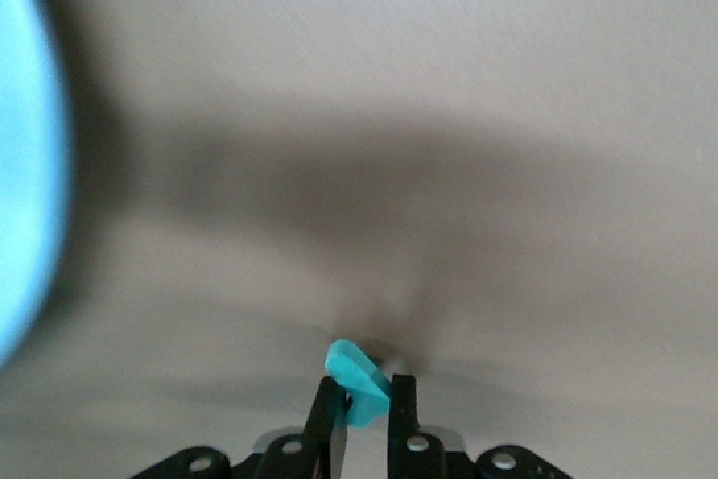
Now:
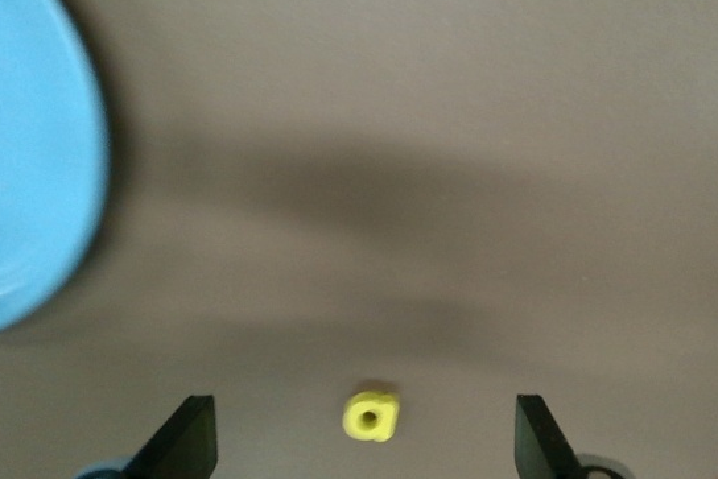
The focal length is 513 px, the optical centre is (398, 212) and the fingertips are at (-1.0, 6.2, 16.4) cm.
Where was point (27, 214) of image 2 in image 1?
out of view
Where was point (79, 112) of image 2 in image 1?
[27, 83]
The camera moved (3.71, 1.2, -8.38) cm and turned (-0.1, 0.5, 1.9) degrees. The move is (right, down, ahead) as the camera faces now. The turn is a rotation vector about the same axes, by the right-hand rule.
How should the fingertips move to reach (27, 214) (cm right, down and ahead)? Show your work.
Same point in image 1: out of view, so can't triangulate
Depth ≈ 21.9 cm
Right of the camera ≈ -16.1 cm
Down from the camera ≈ 0.1 cm
From the fingertips = (right, down, depth) − fingertips = (-16.1, 0.1, 21.9) − (-1.0, 6.2, 16.4) = (-15.1, -6.1, 5.5) cm
Between the fingers? no
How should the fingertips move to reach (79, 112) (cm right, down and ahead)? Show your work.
Same point in image 1: (27, 83)
Lens distortion: small
With the camera's turn undone = (27, 83) rotated by (0.1, -0.5, -1.9) degrees = (16, 94)
Disparity in x = 16 − 79 = -63 px
Pixels from centre = 16 − 398 = -382 px
Depth = (focal length × move right − pixels from centre × move ahead) / disparity = (513 × 3.71 − (-382) × (-8.38)) / (-63) = (1903.23 − 3201.16) / (-63) = -1297.93 / (-63) = 20.6 cm
Right of the camera ≈ -13.0 cm
Down from the camera ≈ -4.1 cm
From the fingertips = (right, down, depth) − fingertips = (-13.0, -4.1, 20.6) − (-1.0, 6.2, 16.4) = (-12.0, -10.3, 4.2) cm
Between the fingers? no
